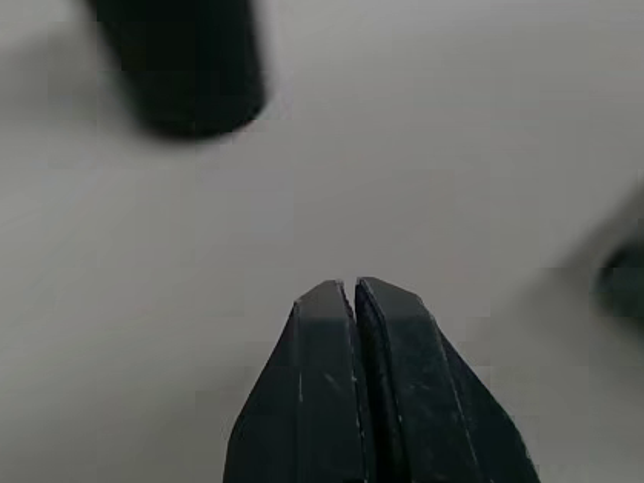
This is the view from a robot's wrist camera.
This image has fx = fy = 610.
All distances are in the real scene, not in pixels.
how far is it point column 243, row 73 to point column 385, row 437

18.7 centimeters.

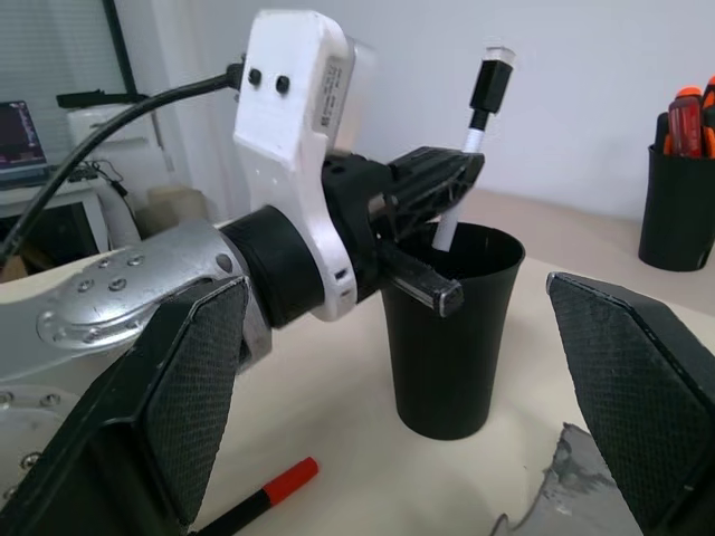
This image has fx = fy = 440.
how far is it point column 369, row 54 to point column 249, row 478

23.1 centimeters.

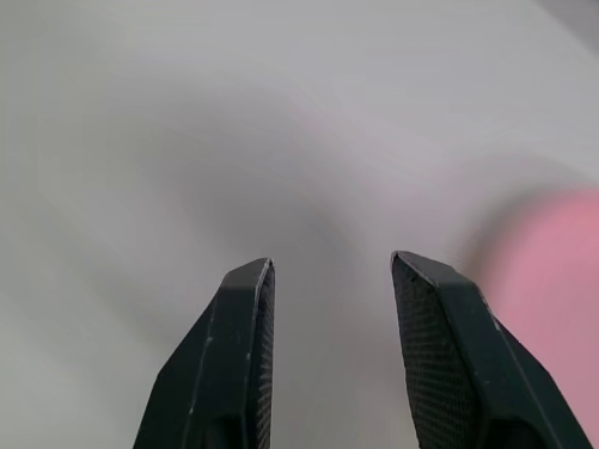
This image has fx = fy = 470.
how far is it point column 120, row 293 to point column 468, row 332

11.0 centimeters.

